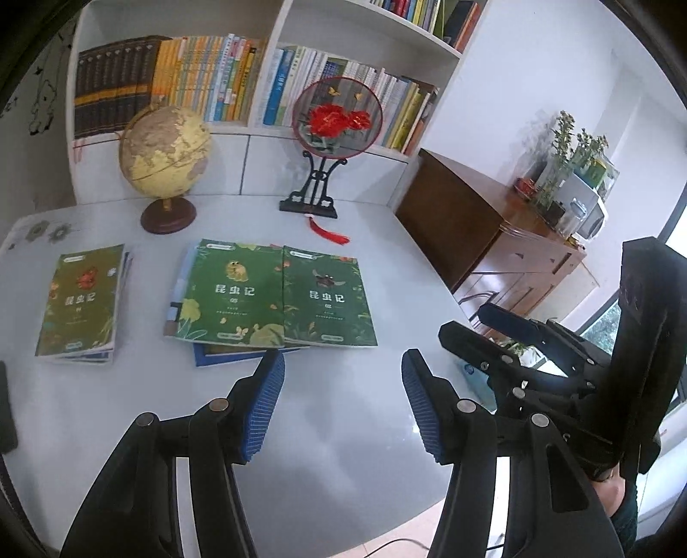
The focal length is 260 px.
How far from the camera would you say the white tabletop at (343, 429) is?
The depth at the white tabletop at (343, 429) is 0.335 m.
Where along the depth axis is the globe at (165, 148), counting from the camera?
The estimated depth of the globe at (165, 148) from the camera is 0.325 m.
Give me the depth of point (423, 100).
The estimated depth of point (423, 100) from the camera is 0.611 m.
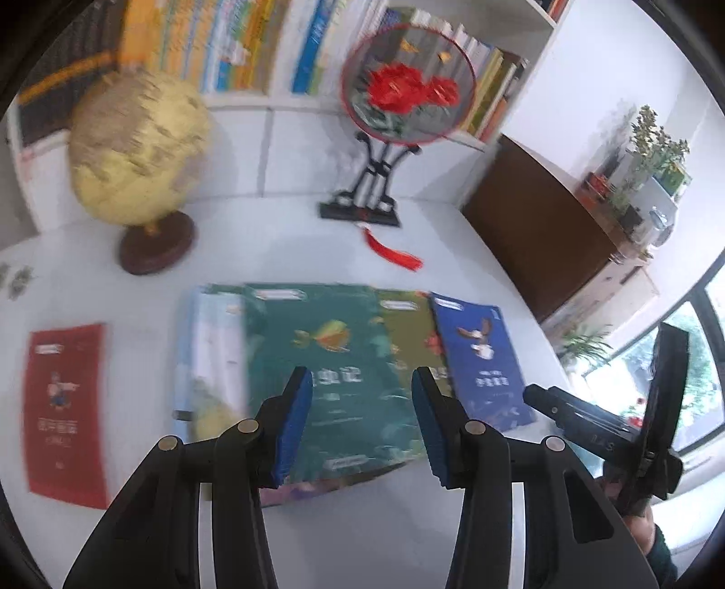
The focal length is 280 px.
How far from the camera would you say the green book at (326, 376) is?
The depth at the green book at (326, 376) is 0.278 m.
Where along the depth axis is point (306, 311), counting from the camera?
The estimated depth of point (306, 311) from the camera is 0.316 m.
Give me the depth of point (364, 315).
The estimated depth of point (364, 315) from the camera is 0.339 m.
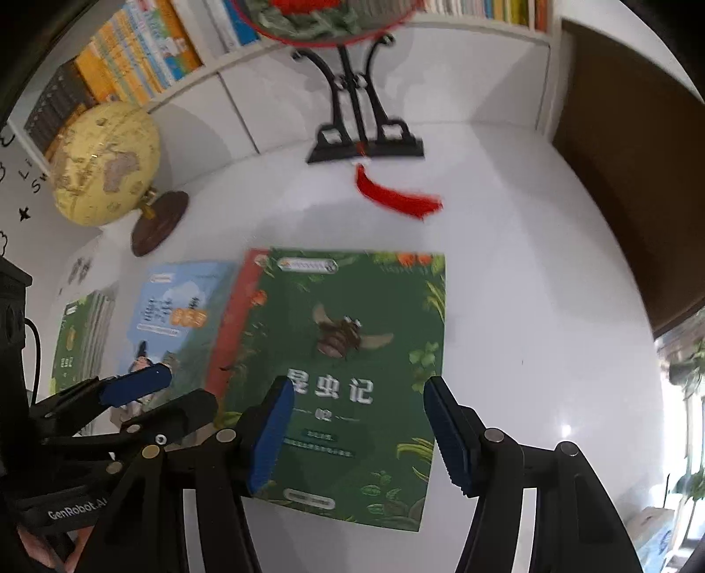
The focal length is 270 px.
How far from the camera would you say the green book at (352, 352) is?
The depth at the green book at (352, 352) is 0.203 m.
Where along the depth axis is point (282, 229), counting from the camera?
The estimated depth of point (282, 229) from the camera is 0.284 m.
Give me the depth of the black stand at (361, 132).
The estimated depth of the black stand at (361, 132) from the camera is 0.285 m.
